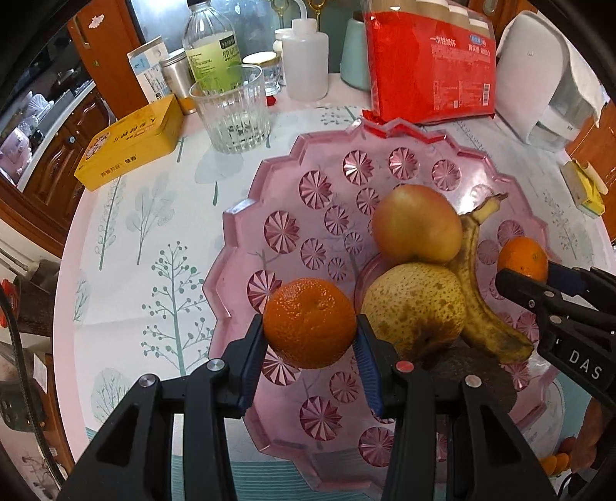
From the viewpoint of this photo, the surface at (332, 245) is 19 cm away.
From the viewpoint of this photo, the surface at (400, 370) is 7 cm away.
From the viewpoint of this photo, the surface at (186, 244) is 21 cm away.
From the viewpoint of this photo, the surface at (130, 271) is 20 cm away.
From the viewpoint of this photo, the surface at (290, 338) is 9 cm away.
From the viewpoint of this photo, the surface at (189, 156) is 25 cm away.
